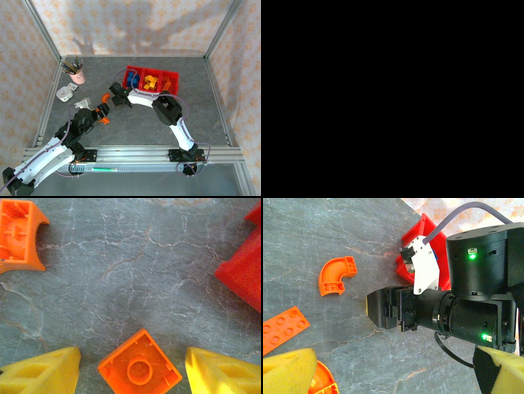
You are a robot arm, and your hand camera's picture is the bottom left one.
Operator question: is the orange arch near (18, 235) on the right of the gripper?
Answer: No.
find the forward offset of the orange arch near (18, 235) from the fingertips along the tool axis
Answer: 0.7 inches.
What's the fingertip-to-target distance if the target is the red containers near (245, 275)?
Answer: 2.7 inches.
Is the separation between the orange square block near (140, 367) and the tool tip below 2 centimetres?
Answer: Yes.
